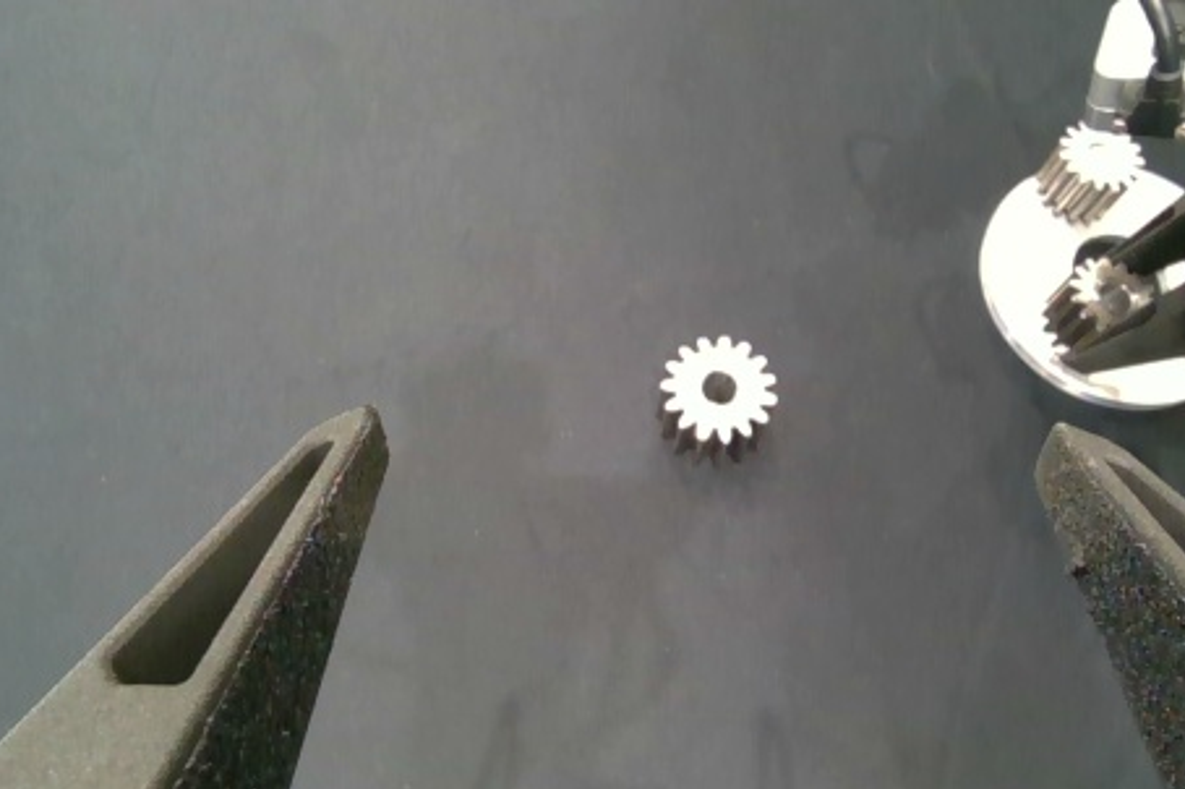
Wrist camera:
Does the width of the smaller gear at (713, 390) exceed 100mm? Answer: No
